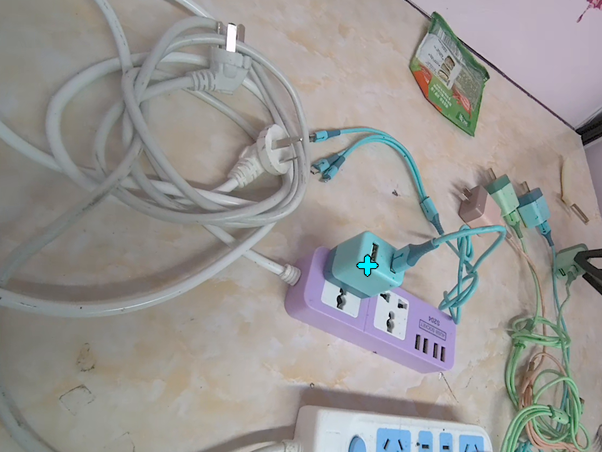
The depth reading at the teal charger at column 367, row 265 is 0.24 m.
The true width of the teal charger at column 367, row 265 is 0.05 m.
